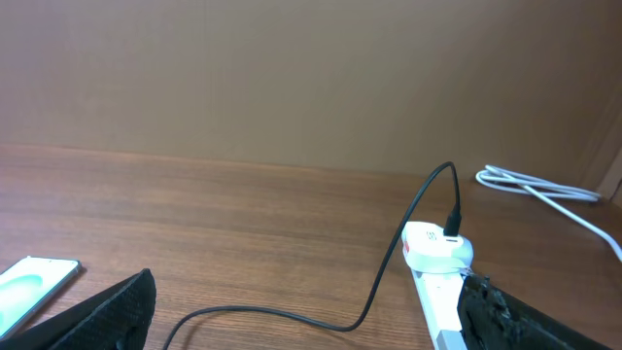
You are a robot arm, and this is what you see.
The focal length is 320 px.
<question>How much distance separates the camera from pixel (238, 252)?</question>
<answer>Roughly 39.6 centimetres.</answer>
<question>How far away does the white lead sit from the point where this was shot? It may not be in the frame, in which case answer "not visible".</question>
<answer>Close to 61.1 centimetres.</answer>
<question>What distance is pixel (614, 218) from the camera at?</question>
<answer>Pixel (614, 218) sits about 54.1 centimetres away.</answer>
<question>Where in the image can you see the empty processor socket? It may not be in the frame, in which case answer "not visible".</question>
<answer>not visible</answer>
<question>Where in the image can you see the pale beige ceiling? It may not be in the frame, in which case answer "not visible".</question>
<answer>not visible</answer>
